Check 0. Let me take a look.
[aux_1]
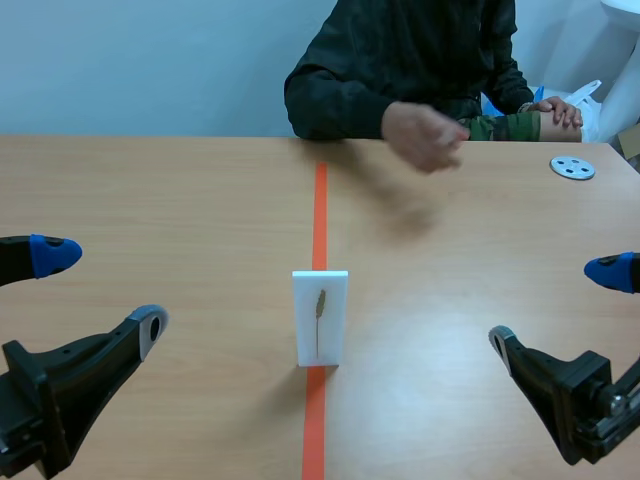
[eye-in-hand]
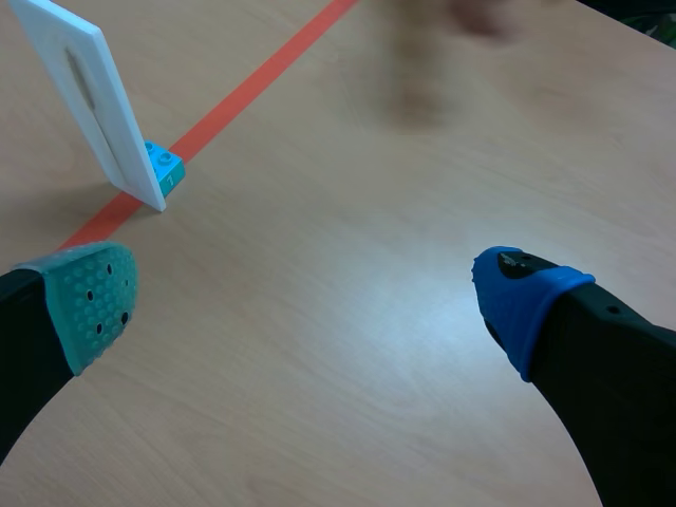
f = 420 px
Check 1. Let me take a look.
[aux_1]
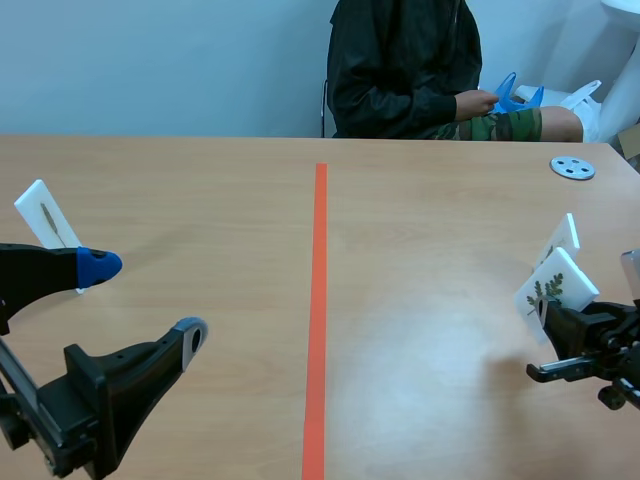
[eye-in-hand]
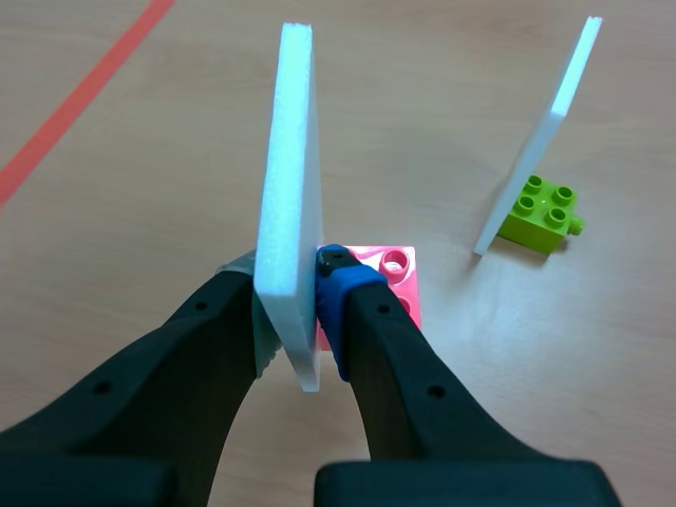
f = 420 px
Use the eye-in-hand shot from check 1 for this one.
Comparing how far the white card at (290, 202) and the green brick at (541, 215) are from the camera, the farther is the green brick.
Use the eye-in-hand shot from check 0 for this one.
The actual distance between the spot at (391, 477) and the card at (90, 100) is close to 287 mm.
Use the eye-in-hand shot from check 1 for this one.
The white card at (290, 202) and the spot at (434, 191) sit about 190 mm from each other.
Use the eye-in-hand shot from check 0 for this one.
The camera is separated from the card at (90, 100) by 229 mm.
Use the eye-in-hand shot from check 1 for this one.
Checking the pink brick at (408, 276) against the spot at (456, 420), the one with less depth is the spot at (456, 420).
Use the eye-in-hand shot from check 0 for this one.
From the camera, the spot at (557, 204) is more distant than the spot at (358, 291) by 61 mm.
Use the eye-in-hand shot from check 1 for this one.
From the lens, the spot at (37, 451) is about 52 mm away.
